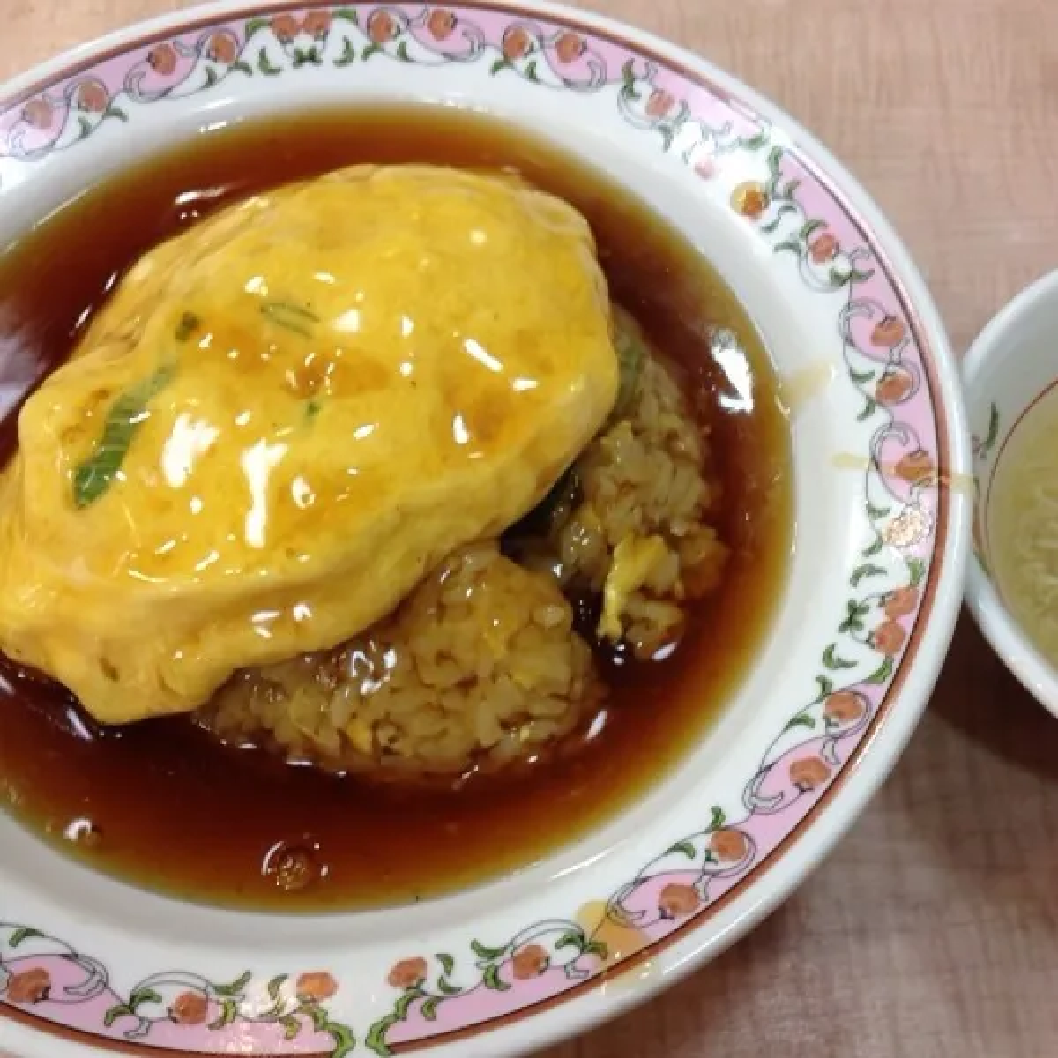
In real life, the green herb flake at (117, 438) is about 3 centimetres long.
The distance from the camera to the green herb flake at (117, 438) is 36 centimetres.
